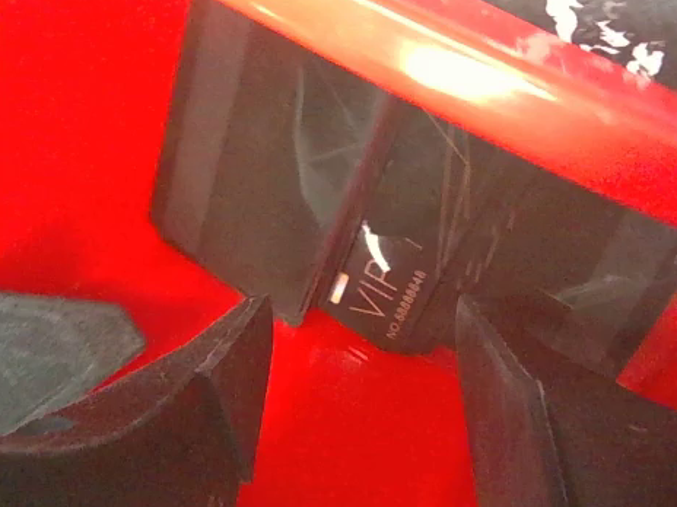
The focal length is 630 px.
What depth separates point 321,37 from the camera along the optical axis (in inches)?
3.38

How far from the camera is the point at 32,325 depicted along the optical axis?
0.143 m

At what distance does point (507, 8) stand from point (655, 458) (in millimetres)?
133

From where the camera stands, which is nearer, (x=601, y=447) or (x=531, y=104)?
(x=601, y=447)

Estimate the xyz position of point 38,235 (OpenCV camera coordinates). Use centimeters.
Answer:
(-7.1, -0.4, 15.3)

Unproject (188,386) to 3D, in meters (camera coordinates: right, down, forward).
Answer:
(-0.021, 0.019, 0.091)

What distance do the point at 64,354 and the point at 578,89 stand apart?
0.395 ft

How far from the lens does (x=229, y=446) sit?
0.345 ft

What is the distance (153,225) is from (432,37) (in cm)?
12.6

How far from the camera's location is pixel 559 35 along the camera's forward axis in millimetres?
150

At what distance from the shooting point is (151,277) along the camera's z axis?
0.178 m

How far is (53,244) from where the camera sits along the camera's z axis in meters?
0.157

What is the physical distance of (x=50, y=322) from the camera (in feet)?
0.475

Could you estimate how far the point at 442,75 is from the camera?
82 millimetres

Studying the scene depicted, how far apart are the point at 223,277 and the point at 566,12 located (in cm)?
11.6

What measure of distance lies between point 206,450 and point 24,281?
88mm

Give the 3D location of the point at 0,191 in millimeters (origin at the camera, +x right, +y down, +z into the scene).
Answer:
(-72, -13, 137)

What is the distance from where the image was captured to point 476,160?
0.497ft

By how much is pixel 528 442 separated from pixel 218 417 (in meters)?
0.046
